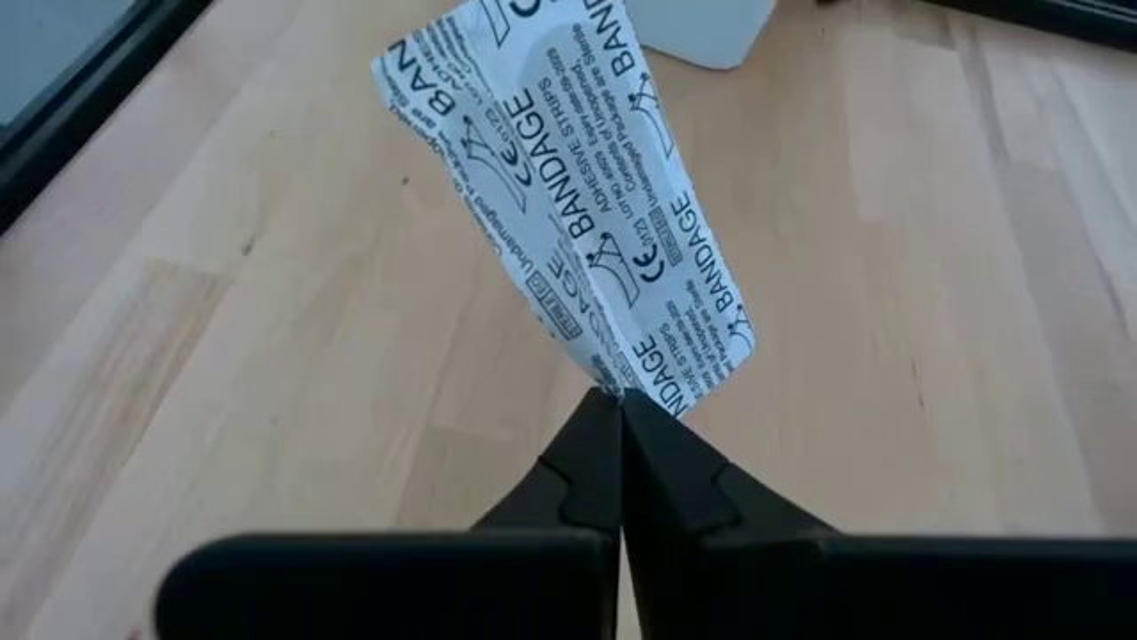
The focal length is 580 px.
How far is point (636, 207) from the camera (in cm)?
10.6
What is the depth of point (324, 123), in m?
0.288
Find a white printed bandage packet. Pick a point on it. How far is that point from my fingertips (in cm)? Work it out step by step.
Where the fingertips would meet: at (622, 415), depth ≈ 10.9 cm
White printed bandage packet: at (519, 82), depth ≈ 9.4 cm
Forward = object depth - fingertip depth = 9.4 - 10.9 = -1.5 cm
Right of the fingertips ≈ -1.8 cm
Down from the fingertips ≈ -5.7 cm
Straight-line distance = √(forward² + right² + down²) = √((-1.5)² + (-1.8)² + (-5.7)²) = 6.2 cm
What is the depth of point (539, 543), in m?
0.035
